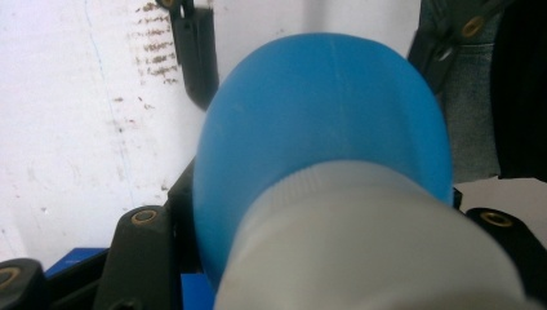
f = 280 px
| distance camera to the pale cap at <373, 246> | 54 millimeters |
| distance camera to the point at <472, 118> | 385 millimeters |
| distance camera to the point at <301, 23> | 250 millimeters |
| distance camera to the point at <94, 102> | 284 millimeters |
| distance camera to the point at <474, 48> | 344 millimeters |
